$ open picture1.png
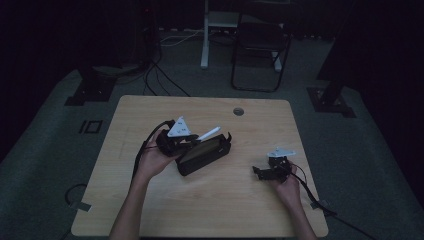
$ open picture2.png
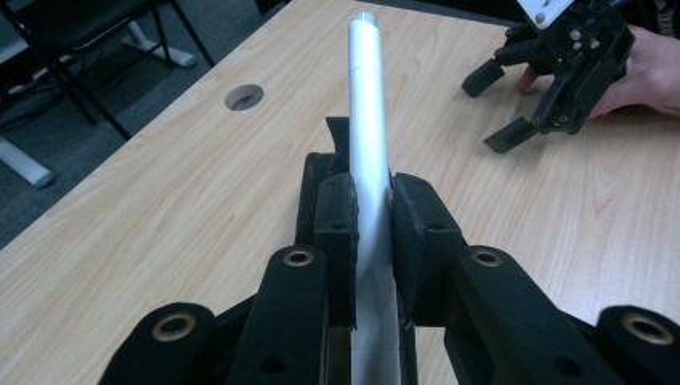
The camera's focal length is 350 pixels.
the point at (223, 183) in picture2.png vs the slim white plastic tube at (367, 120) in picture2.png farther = the point at (223, 183) in picture2.png
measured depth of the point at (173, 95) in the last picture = 145.8 cm
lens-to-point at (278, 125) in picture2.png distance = 39.4 cm
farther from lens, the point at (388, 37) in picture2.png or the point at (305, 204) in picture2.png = the point at (388, 37) in picture2.png
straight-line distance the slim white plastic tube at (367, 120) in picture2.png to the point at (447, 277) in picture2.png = 6.6 cm
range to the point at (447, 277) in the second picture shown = 7.9 cm
